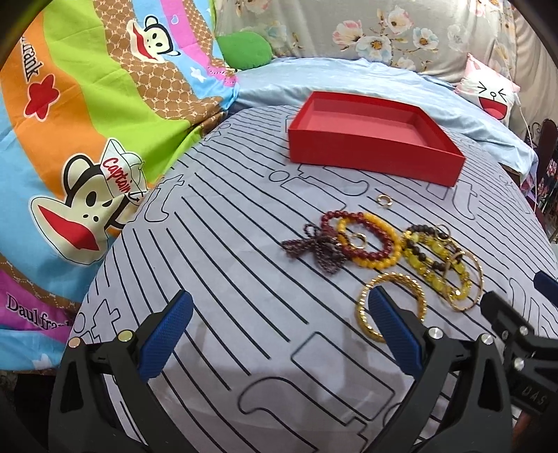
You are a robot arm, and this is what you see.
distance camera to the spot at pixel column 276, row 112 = 0.441 meters
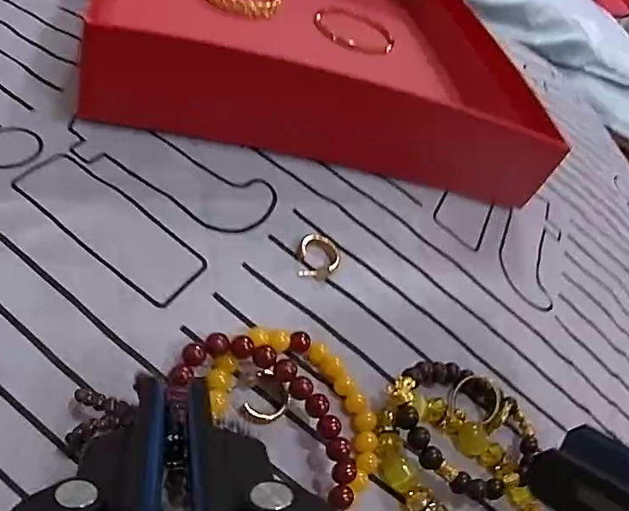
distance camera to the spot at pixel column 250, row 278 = 0.191 meters
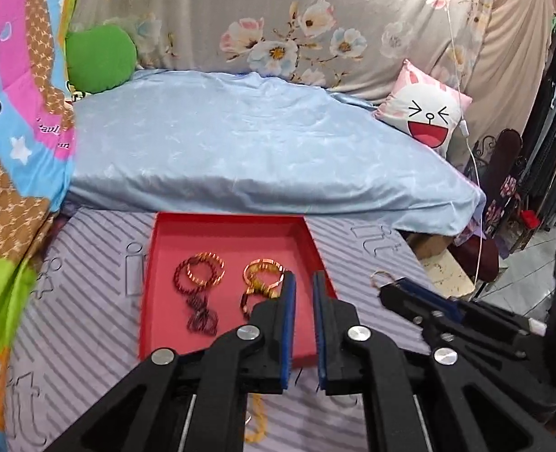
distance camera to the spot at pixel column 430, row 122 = 1.025 meters
